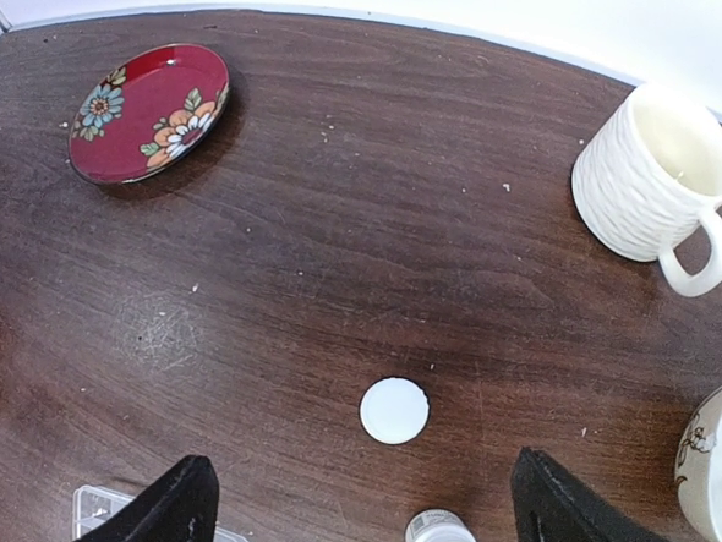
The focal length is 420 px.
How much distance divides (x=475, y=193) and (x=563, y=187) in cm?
7.1

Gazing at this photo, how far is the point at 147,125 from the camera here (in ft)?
1.000

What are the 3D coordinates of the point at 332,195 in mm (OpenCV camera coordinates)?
(-20, -52, 281)

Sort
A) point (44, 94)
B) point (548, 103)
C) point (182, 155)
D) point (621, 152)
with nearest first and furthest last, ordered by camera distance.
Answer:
point (621, 152) → point (182, 155) → point (548, 103) → point (44, 94)

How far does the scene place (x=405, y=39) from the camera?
0.337m

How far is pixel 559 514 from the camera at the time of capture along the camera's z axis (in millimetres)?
71

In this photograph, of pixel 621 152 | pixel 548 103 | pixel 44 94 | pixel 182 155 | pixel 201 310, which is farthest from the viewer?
pixel 44 94

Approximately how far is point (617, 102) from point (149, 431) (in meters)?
0.457

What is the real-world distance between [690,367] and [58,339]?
18.20 inches

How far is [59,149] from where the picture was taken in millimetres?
315

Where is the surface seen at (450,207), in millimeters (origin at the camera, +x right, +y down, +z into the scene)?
(61, -43, 275)

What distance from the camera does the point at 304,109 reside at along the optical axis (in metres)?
0.310

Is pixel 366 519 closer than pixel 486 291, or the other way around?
pixel 366 519

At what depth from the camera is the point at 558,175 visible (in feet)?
0.924

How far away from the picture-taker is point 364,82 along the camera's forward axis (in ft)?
1.043

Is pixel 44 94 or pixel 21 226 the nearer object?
pixel 21 226

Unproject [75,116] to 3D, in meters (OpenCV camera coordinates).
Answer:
(-0.287, -0.153, 0.329)

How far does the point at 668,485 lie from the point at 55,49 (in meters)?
0.759

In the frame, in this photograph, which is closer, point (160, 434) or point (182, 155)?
point (160, 434)

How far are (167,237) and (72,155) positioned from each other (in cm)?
13.0

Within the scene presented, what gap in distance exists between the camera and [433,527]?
174mm

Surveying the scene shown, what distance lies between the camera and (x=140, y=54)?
1.058 ft

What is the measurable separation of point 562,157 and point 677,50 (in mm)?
202
